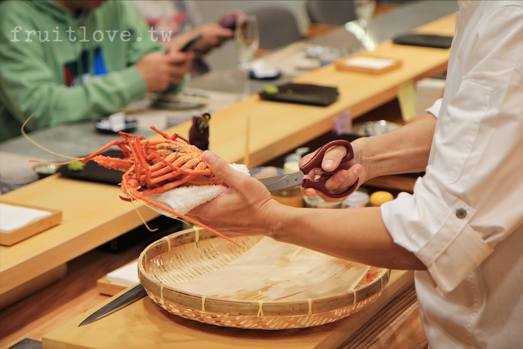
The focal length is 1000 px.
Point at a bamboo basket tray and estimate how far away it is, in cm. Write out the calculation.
Position in the image: (242, 312)
Edges: (138, 266), (374, 300)
Size in the image = sqrt((374 - 138)^2 + (300 - 266)^2) = 238 px
Actual size: about 36.2 cm
Distance = focal length * actual size / size in the image = 1000 * 36.2 / 238 = 152.1 cm
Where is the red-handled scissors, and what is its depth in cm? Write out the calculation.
Position in the image: (308, 168)
Edges: (267, 188), (352, 159)
Size in the image = sqrt((352 - 267)^2 + (188 - 159)^2) = 90 px
Actual size: about 14.8 cm
Distance = focal length * actual size / size in the image = 1000 * 14.8 / 90 = 164.4 cm
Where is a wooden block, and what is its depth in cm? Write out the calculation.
Position in the image: (367, 64)
Edges: (334, 63), (401, 64)
Size in the image = sqrt((401 - 334)^2 + (64 - 63)^2) = 67 px
Actual size: about 17.6 cm
Distance = focal length * actual size / size in the image = 1000 * 17.6 / 67 = 262.7 cm
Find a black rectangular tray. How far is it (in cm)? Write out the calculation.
Position in the image: (303, 94)
Edges: (259, 93), (338, 94)
Size in the image = sqrt((338 - 259)^2 + (94 - 93)^2) = 79 px
Actual size: about 18.9 cm
Distance = focal length * actual size / size in the image = 1000 * 18.9 / 79 = 239.2 cm
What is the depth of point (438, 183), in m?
1.371
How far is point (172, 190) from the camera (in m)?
1.476
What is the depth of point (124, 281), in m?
1.701
